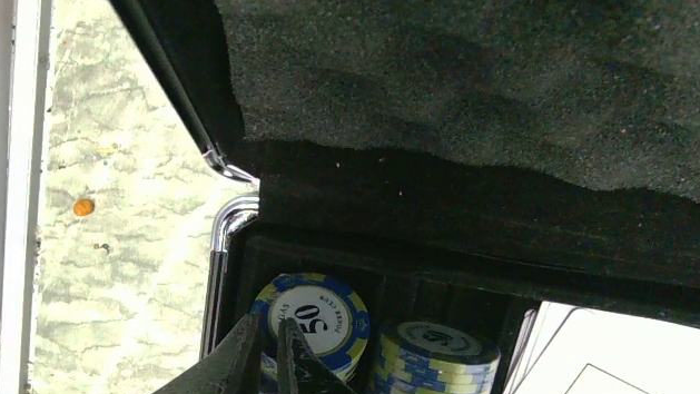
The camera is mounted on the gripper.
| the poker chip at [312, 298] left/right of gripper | Right |
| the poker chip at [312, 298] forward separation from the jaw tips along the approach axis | 0.5 inches |
